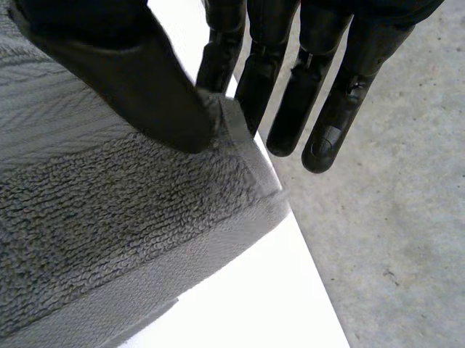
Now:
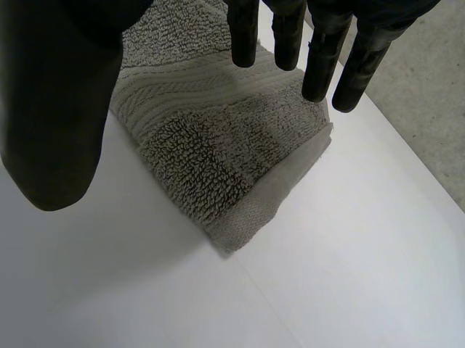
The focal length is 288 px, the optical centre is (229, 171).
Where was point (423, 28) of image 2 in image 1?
[360, 170]
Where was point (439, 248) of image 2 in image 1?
out of view
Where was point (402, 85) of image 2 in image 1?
[331, 220]
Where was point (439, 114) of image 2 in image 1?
[360, 264]
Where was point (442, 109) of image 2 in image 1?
[364, 260]
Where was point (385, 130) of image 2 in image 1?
[298, 267]
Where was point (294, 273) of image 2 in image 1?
out of view
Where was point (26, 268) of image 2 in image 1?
out of view
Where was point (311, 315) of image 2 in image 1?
out of view
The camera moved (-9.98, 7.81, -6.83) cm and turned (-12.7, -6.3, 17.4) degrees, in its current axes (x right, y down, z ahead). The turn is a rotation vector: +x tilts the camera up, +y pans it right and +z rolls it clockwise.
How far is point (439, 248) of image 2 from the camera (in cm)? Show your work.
Match in image 1: out of view, so can't triangulate
Depth by eye ≈ 34.4 cm
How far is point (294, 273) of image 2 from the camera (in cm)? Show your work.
Match in image 1: out of view, so can't triangulate
Depth by eye ≈ 16.7 cm
